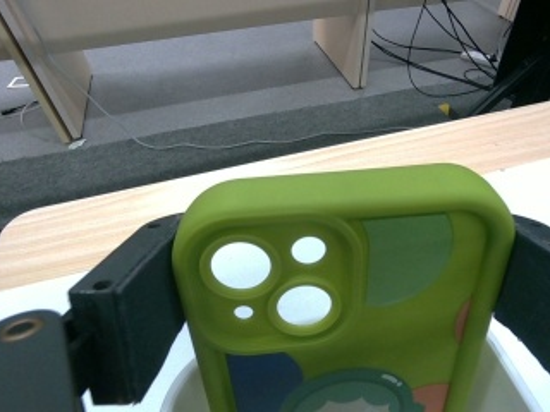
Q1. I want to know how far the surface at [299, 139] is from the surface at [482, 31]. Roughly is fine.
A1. Looks like 137 cm.

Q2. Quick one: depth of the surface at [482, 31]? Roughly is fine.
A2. Roughly 197 cm.

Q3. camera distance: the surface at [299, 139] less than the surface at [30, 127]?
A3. yes

